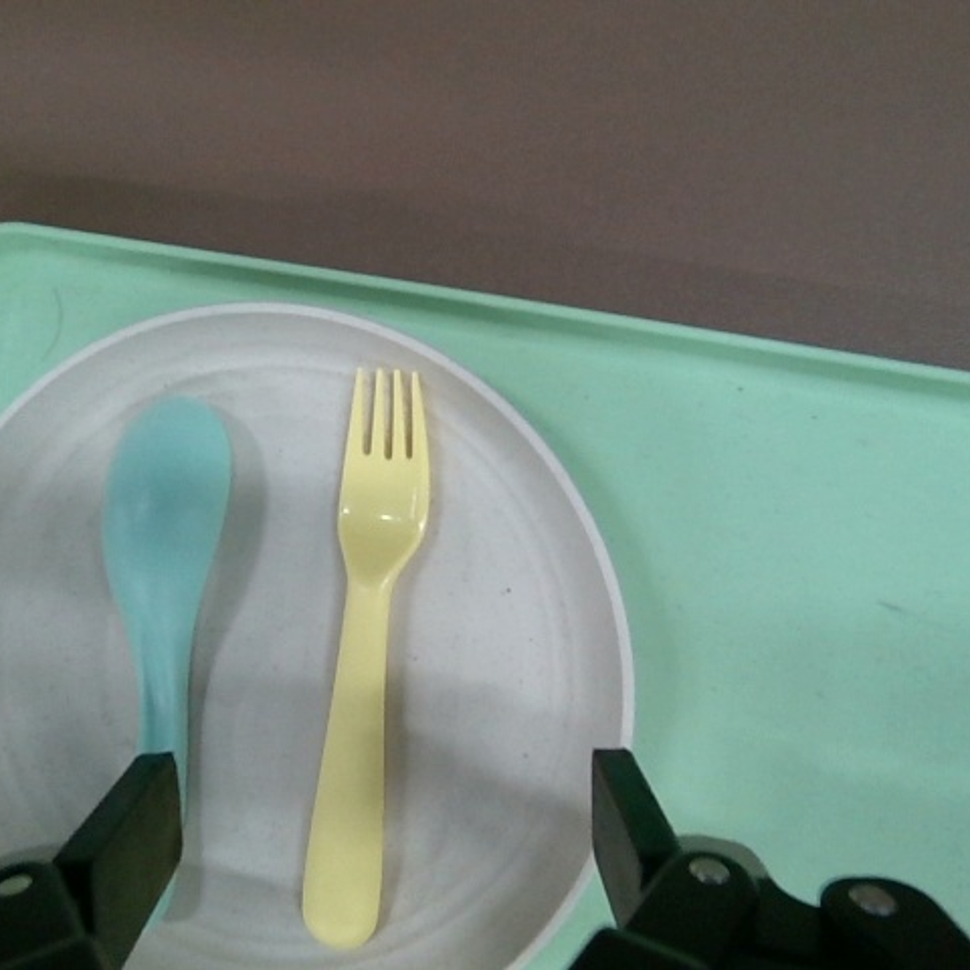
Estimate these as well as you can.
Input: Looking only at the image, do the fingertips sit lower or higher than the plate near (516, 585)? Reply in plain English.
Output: The fingertips are lower in the image.
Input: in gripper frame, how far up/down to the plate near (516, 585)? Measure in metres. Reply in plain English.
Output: In the tool frame, the vertical correction needed to align with the plate near (516, 585) is 0.027 metres up.
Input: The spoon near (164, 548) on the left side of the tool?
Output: Yes
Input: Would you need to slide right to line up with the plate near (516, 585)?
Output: Yes
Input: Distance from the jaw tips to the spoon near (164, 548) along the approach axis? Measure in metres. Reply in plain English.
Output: For the fingertips to be even with the spoon near (164, 548), the arm must advance 0.053 metres.
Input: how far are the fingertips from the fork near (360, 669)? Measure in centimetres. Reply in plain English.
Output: The separation between the fingertips and the fork near (360, 669) measures 5.4 centimetres.
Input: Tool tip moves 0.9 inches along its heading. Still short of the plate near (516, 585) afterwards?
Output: Yes
